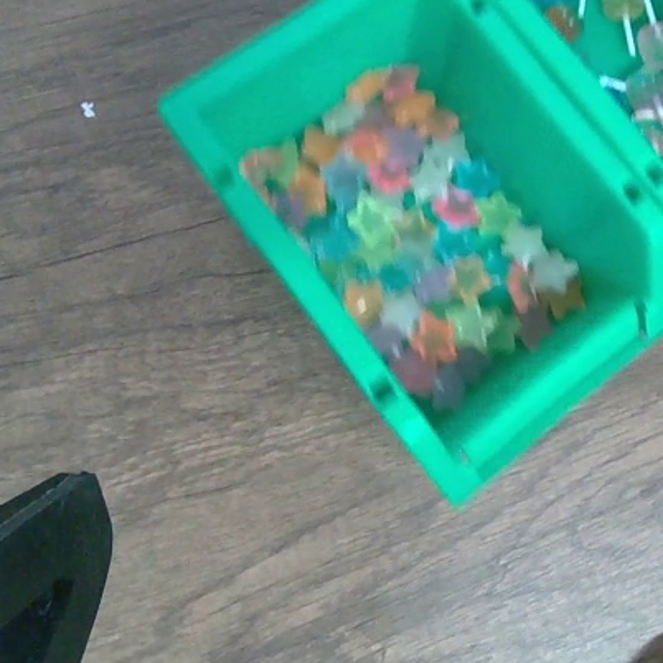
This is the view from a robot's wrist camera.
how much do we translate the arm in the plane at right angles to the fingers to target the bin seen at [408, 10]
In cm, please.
0.1 cm to the right, 5.8 cm up

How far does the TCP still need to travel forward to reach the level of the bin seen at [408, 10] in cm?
20.3 cm

